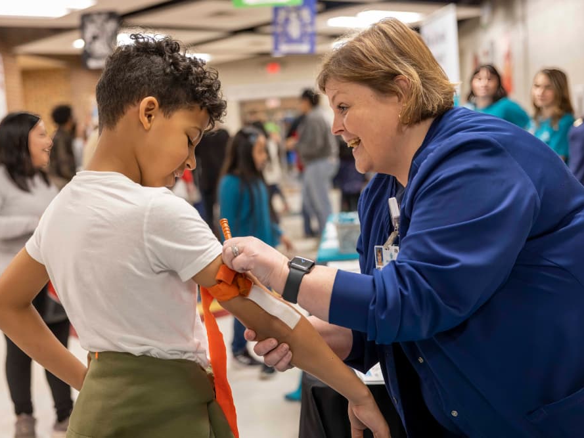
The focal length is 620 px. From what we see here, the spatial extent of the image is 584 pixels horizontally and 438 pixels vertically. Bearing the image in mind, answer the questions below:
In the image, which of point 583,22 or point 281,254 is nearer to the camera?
point 281,254

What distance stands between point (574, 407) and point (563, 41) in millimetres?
8888

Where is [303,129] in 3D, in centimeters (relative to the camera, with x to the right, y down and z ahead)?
(14, -115, 802)

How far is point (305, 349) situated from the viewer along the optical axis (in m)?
1.28

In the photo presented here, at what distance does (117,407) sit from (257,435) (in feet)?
7.11

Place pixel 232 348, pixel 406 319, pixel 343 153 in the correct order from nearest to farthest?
pixel 406 319 < pixel 232 348 < pixel 343 153

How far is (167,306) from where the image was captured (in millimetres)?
1148

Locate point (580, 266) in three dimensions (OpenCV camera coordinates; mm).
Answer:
(556, 92, 1209)

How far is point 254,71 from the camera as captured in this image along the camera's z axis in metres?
18.7

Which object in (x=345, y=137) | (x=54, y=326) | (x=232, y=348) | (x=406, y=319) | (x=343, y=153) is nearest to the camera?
(x=406, y=319)

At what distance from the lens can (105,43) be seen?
29.4 feet

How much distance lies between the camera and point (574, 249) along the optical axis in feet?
3.98

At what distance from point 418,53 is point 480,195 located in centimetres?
39

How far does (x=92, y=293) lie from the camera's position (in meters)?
1.15

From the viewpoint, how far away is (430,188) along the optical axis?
1.18 m

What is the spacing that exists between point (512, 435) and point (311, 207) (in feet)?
23.0

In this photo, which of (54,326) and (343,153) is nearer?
(54,326)

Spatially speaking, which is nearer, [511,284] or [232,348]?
[511,284]

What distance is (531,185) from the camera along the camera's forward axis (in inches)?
45.7

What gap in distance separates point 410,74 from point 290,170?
55.3 ft

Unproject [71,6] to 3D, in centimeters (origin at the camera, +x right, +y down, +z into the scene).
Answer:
(-326, -314, 918)

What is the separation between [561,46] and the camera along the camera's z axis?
898 cm

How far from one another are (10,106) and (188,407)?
39.4ft
